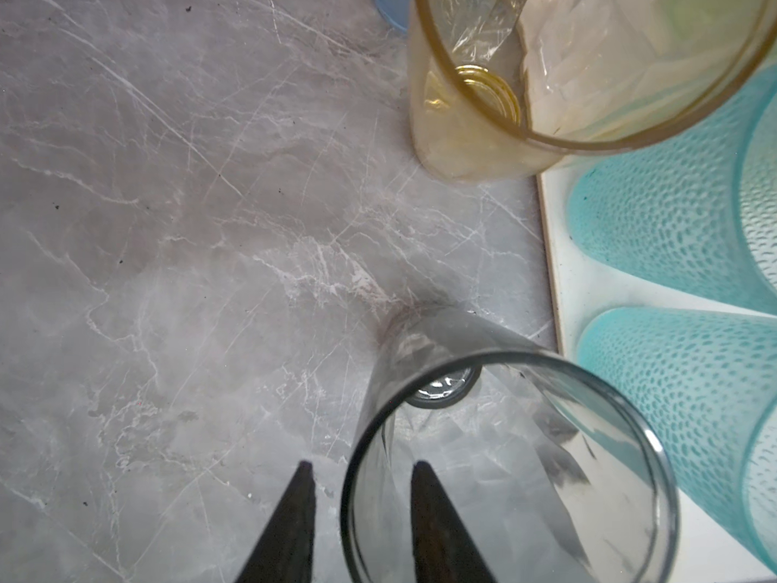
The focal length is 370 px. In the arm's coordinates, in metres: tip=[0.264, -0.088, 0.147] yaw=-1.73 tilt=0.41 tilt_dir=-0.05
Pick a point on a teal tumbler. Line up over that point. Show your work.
Teal tumbler: pixel (766, 400)
Where the gripper would land: (361, 487)
Gap right in the image ~ 0.120 m
Gap up in the image ~ 0.015 m
Image right, in the arm's axes = (cos(yaw), sin(yaw)) = (cos(-1.73), sin(-1.73)) = (-0.159, -0.987)
Image up, in the arm's axes = (-sin(yaw), cos(yaw)) = (0.987, -0.159)
Move = gap right * image right + gap up * image up = 0.120 * (-0.159, -0.987) + 0.015 * (0.987, -0.159) = (-0.004, -0.121) m
Goal = tip + move = (0.264, -0.088) + (-0.004, -0.121) = (0.260, -0.209) m
Length of the move = sqrt((-0.004)**2 + (-0.121)**2) = 0.121 m
Already lined up (within 0.02 m)? 0.121 >= 0.02, so no
